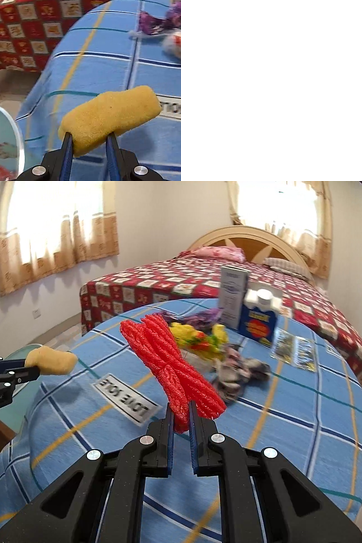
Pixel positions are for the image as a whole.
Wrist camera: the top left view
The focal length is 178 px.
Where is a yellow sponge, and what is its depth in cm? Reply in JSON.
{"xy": [110, 119], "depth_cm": 11.7}
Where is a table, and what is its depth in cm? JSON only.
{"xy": [162, 152], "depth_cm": 15.5}
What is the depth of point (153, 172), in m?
0.073
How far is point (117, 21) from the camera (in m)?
0.328
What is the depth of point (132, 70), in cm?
23.7
